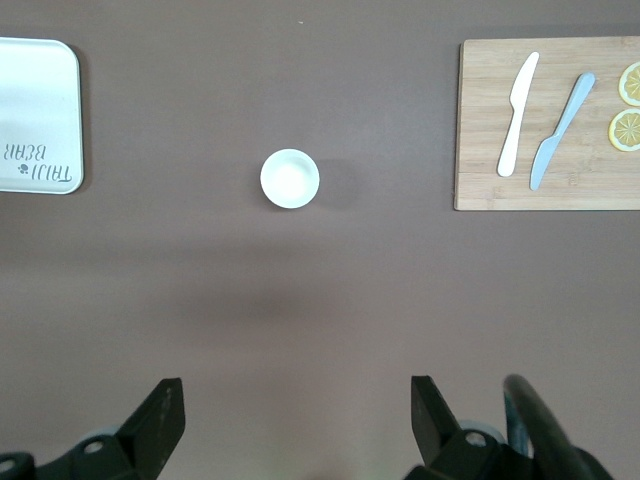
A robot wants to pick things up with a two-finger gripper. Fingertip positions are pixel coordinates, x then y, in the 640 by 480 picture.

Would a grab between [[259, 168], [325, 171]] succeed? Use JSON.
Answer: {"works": true}

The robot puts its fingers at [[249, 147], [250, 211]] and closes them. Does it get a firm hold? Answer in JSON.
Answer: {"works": false, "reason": "misses"}

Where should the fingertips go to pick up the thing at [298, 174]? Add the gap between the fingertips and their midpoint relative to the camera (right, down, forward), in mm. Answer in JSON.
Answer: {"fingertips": [[288, 211], [297, 147]], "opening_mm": 90, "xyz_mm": [-41, -88, 548]}

